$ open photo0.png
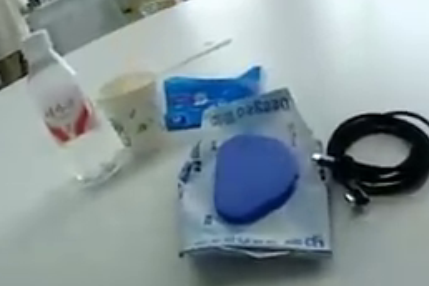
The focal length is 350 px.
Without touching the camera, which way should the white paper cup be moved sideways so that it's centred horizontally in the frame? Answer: right
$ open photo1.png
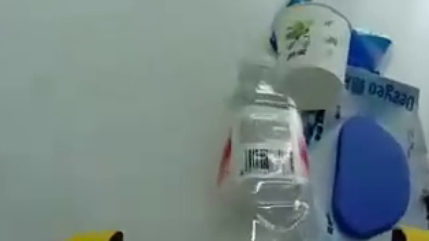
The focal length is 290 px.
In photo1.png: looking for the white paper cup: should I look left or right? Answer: right
